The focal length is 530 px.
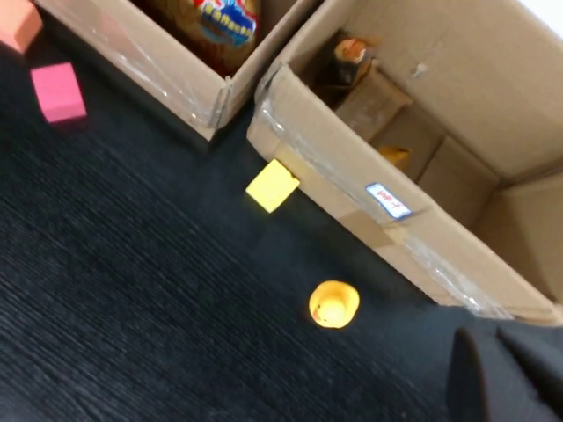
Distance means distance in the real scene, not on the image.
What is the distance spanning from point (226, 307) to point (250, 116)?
0.201m

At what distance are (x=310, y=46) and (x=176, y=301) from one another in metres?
0.269

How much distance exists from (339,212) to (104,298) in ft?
0.799

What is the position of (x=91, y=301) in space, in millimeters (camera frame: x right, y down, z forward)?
(-176, 75, 504)

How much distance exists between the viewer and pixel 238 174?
0.555 metres

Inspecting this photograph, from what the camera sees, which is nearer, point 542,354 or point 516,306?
point 542,354

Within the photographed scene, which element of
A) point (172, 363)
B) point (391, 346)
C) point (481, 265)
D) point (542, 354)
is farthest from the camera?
point (391, 346)

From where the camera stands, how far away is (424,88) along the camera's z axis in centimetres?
58.2

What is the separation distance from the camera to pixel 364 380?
557 millimetres

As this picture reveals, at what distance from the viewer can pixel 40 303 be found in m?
0.494

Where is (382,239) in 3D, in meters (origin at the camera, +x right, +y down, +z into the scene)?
(0.100, 0.017, 0.522)

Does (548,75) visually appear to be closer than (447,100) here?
Yes

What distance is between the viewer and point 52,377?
1.602 ft

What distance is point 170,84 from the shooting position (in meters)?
0.462

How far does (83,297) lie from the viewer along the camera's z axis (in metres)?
0.503

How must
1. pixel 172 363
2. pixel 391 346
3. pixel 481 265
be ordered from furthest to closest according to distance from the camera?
pixel 391 346, pixel 172 363, pixel 481 265

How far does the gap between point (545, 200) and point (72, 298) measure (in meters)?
0.457

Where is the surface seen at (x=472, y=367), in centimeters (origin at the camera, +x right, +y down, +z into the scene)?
(3.6, 2.7, 10.0)

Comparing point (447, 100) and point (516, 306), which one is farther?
point (447, 100)

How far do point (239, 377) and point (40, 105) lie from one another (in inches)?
12.85

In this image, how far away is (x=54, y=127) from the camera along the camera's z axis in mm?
517

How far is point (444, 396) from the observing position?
0.575 meters

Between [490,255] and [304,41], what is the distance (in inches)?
8.21
